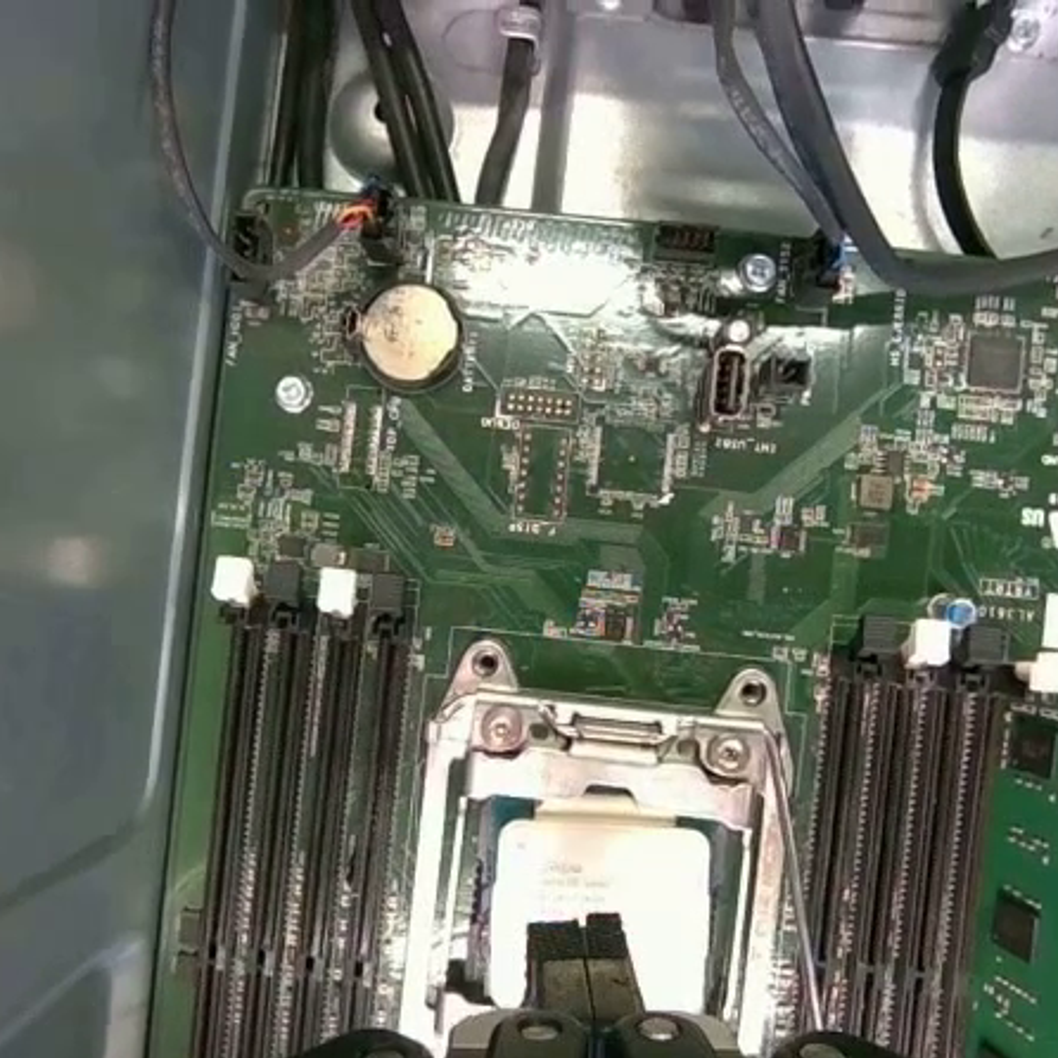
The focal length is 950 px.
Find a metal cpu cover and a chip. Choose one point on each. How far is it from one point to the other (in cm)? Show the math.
Metal cpu cover: at (506, 741), depth ≈ 19.1 cm
Chip: at (995, 357), depth ≈ 19.7 cm
Gap across the image ≈ 13.0 cm
Depth gap = 19.7 − 19.1 = 0.6 cm
Total distance = √(gap across the image² + depth gap²) = √(13.0² + 0.6²) = 13.0 cm
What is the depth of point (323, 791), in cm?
19.5
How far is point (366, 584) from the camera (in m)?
0.184
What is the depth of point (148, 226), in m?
0.164
